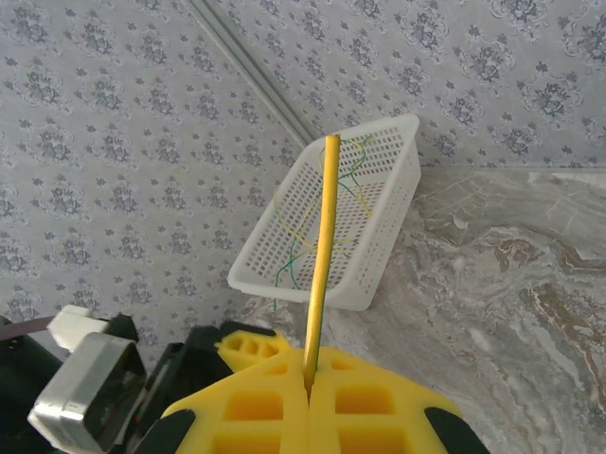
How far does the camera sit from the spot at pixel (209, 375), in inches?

Approximately 10 in.

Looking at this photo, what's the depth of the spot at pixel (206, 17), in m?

Estimated at 0.66 m.

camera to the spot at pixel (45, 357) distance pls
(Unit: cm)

23 cm or so.

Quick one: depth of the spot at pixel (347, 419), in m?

Its depth is about 0.06 m.

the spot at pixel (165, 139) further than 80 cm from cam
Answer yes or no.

no

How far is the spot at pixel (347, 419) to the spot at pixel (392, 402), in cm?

I'd say 1 cm.

